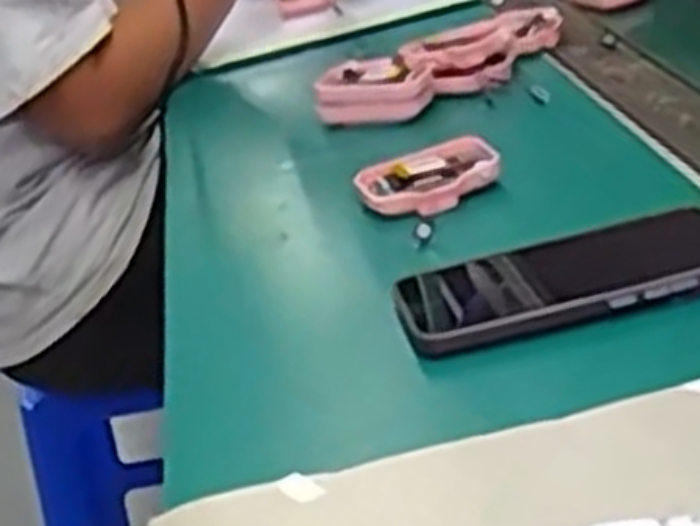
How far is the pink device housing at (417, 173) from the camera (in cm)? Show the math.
Endpoints: (362, 204), (501, 160)
Real size: about 8.8 cm
Apparent size = sqrt((501 - 362)^2 + (204 - 160)^2) = 146 px
Focal length: about 1230 px
Depth = focal length * real size / apparent size = 1230 * 8.8 / 146 = 74.1 cm
